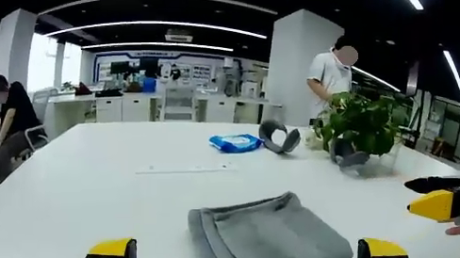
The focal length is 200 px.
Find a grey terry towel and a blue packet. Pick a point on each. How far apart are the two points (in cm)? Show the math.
Grey terry towel: pixel (260, 249), depth ≈ 22.2 cm
Blue packet: pixel (229, 143), depth ≈ 66.2 cm
Offset in the image plane ≈ 17.0 cm
Depth offset = 66.2 - 22.2 = 44.0 cm
Distance = sqrt(offset in the image plane^2 + depth offset^2) = sqrt(17.0^2 + 44.0^2) = 47.2 cm
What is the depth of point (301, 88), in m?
3.305
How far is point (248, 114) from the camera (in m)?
4.354
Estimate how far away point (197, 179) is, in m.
0.462
